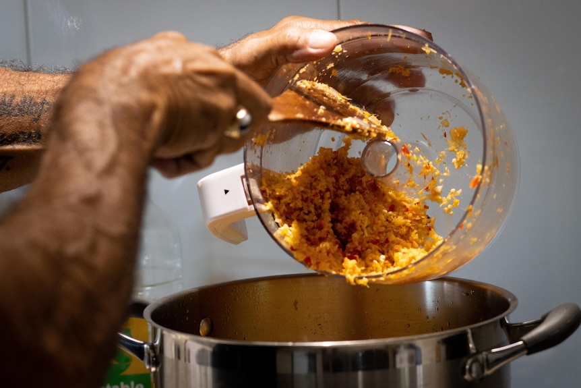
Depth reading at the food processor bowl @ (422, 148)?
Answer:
690 millimetres
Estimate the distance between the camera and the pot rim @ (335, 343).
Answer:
561 millimetres
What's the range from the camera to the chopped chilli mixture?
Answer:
664 millimetres
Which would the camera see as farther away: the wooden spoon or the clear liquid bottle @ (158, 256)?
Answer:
the clear liquid bottle
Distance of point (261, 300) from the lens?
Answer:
739 millimetres
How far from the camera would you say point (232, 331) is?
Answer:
730 millimetres
